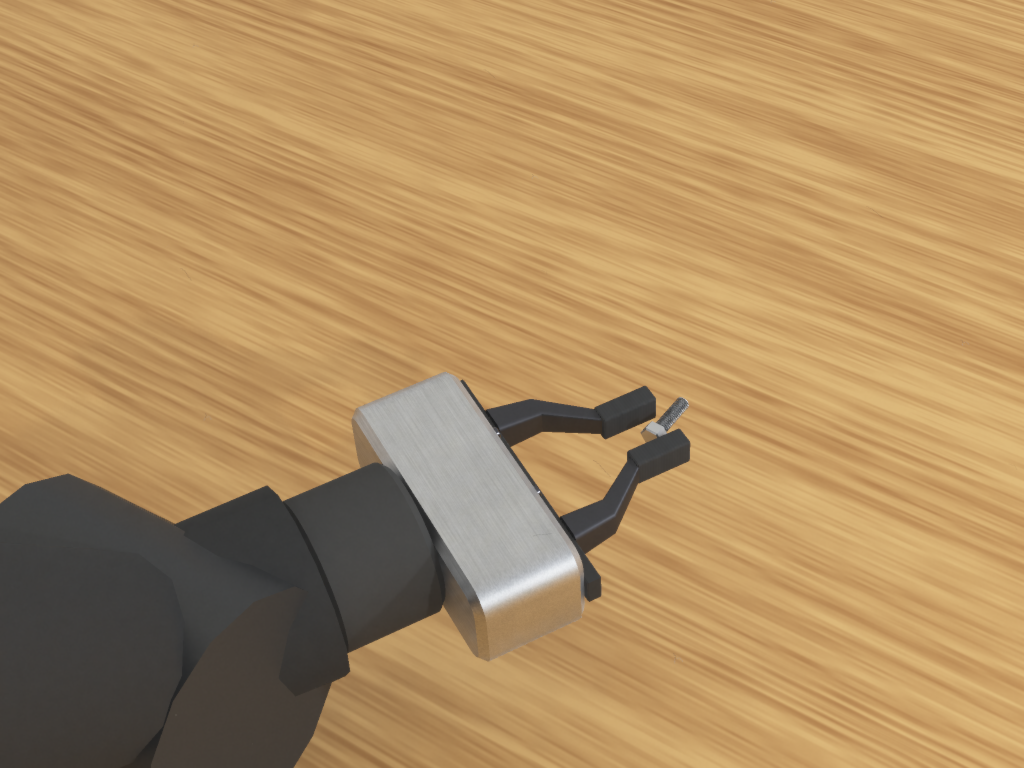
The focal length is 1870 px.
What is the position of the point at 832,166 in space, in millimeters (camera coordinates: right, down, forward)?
(187, -127, 1090)

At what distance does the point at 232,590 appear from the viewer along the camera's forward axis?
64.7cm

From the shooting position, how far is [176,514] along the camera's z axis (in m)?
0.858

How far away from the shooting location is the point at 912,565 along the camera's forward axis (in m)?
0.828

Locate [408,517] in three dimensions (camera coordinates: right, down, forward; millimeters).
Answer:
(-38, 49, 692)

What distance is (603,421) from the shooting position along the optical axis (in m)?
0.750

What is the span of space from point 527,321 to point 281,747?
33.8 cm

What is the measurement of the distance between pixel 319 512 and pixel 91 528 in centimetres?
8.3

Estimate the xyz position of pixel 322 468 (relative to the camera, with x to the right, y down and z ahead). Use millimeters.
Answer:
(-90, 40, 882)

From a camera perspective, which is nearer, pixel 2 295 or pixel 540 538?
pixel 540 538

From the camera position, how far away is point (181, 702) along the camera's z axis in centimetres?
62.5

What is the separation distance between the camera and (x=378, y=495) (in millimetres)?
696

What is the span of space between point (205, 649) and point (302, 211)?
1.538 ft

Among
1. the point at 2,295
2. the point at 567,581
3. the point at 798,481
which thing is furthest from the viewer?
the point at 2,295

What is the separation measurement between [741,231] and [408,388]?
0.347 m

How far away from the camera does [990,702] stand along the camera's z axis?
0.764 meters

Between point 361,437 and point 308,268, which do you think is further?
point 308,268

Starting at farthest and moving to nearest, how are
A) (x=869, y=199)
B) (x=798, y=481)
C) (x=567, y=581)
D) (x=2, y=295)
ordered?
(x=869, y=199)
(x=2, y=295)
(x=798, y=481)
(x=567, y=581)

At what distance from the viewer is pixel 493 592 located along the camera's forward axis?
67.8 cm

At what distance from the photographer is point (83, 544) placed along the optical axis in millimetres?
666

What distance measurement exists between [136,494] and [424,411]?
0.197 metres

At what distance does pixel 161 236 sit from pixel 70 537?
39.6 centimetres
